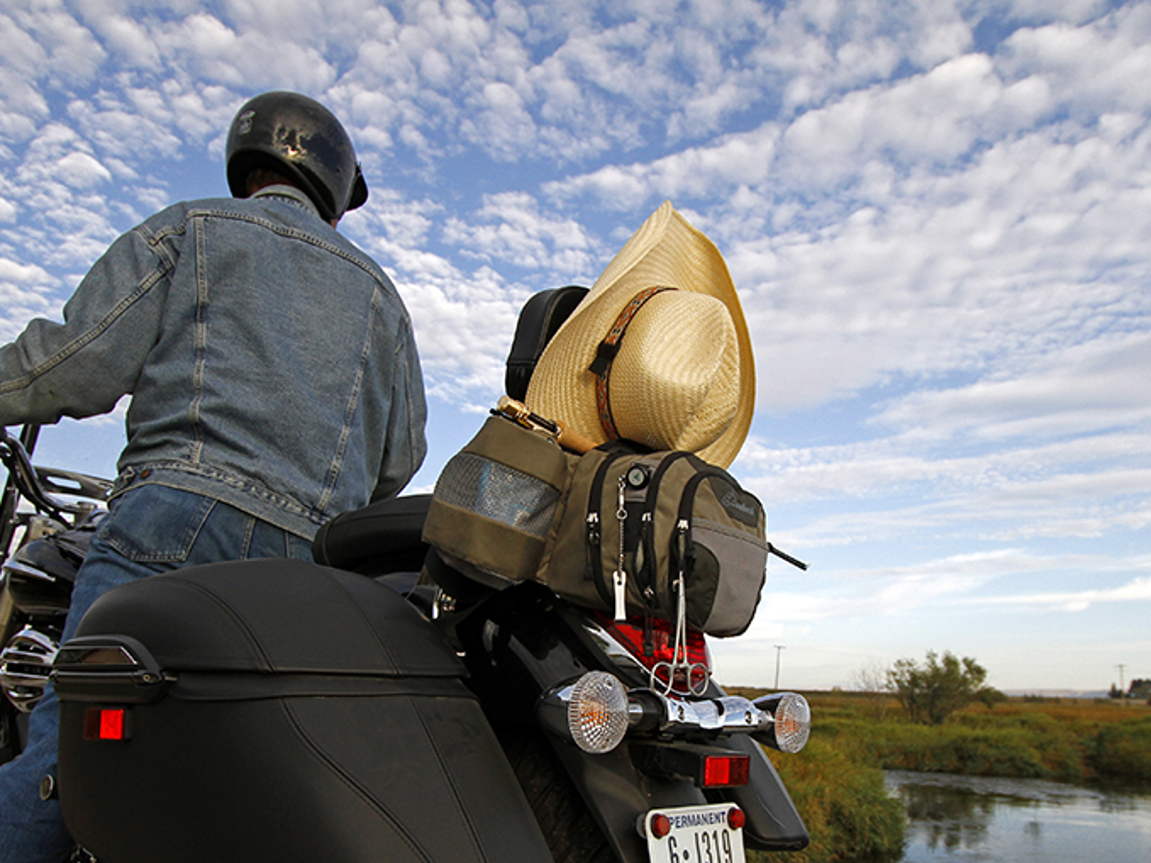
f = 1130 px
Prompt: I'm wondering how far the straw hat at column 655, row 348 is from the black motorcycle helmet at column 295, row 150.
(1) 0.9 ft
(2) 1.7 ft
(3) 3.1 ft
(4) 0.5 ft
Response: (3) 3.1 ft

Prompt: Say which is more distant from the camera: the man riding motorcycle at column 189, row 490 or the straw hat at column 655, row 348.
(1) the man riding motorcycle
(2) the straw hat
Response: (1) the man riding motorcycle

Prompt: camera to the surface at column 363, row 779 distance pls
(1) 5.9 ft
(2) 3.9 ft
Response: (2) 3.9 ft

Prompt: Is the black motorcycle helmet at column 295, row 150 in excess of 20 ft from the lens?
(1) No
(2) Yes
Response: (1) No

